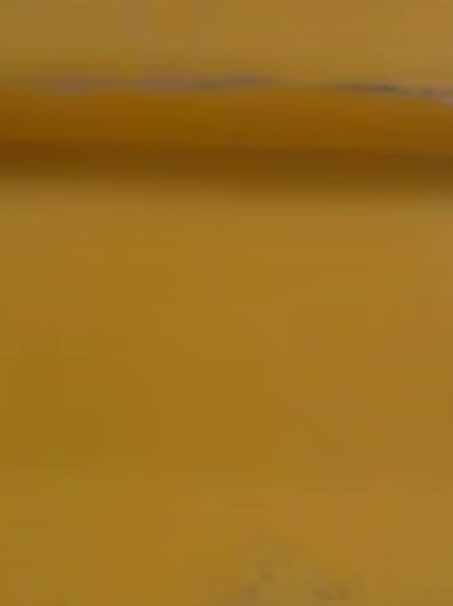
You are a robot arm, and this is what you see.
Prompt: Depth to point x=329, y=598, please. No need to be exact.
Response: Around 216 millimeters.

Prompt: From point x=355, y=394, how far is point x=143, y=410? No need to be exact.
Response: Around 52 millimeters.

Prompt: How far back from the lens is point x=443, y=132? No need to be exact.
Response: Around 190 millimeters.

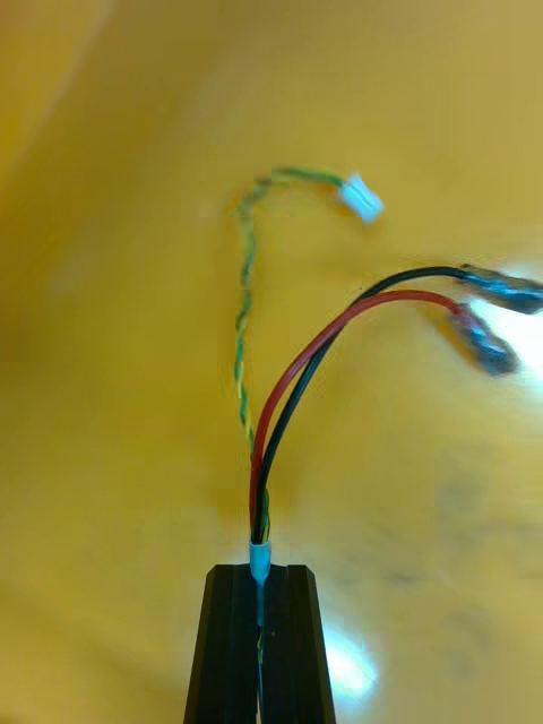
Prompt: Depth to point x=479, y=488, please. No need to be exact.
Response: Around 119 millimeters.

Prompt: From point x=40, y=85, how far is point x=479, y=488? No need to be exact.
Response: Around 140 millimeters.

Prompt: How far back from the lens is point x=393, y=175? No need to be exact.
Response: Around 98 millimeters.

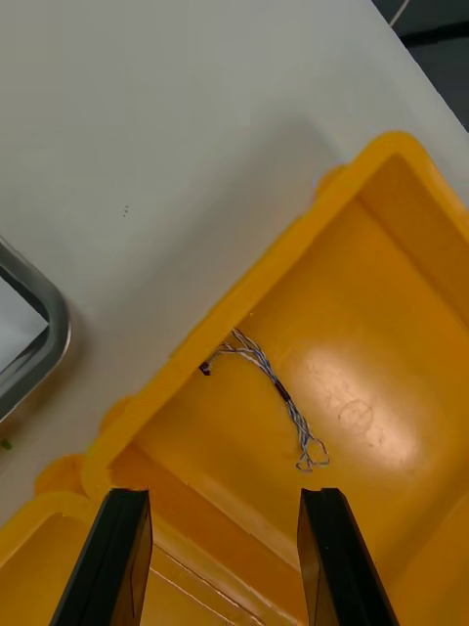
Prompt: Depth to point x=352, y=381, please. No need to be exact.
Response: Around 330 millimeters.

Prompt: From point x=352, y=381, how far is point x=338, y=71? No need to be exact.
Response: Around 254 millimeters.

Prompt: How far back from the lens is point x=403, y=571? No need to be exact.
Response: Around 358 millimeters.

